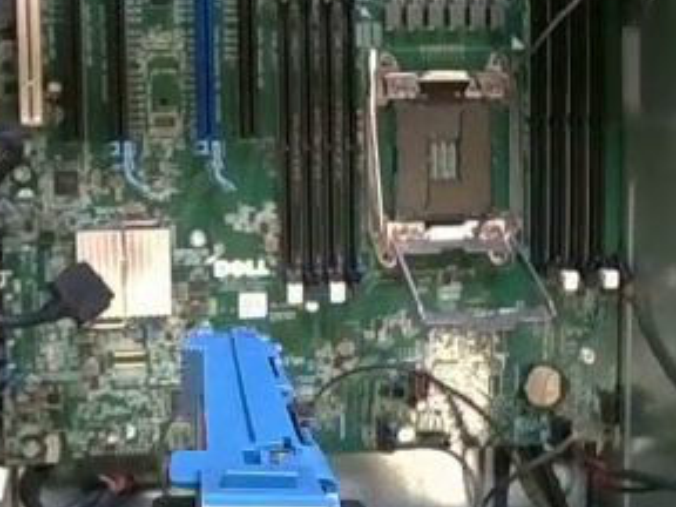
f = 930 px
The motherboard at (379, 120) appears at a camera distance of 46 cm.
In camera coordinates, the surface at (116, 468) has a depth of 44 cm.
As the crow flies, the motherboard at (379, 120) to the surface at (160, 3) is 12 cm.
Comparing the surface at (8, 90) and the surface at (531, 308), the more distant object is the surface at (531, 308).
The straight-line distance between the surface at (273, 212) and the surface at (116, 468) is 15 cm.
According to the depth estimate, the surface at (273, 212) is 45 cm from the camera.
